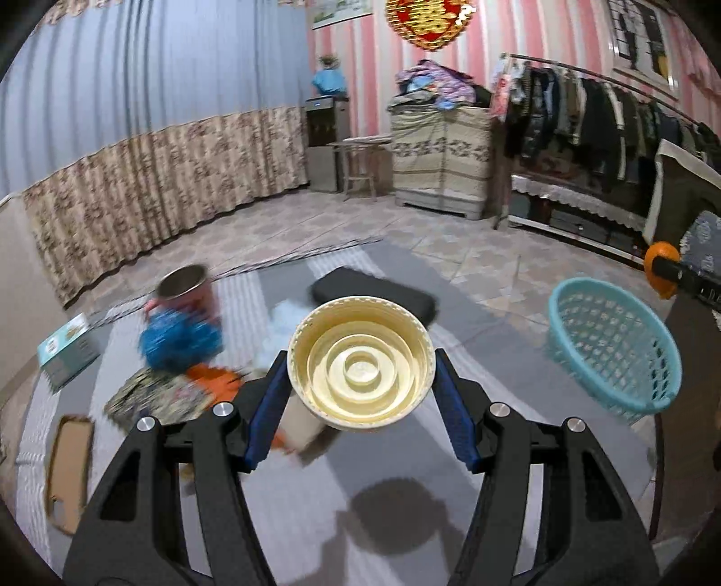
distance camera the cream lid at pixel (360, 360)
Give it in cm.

12.0 cm

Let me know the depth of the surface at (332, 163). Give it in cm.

260.6 cm

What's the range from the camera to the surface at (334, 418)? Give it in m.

0.091 m

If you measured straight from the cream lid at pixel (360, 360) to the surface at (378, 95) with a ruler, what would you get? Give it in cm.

288.5 cm

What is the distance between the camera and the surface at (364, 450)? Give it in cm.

19.1 cm

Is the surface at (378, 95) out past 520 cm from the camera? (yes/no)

No

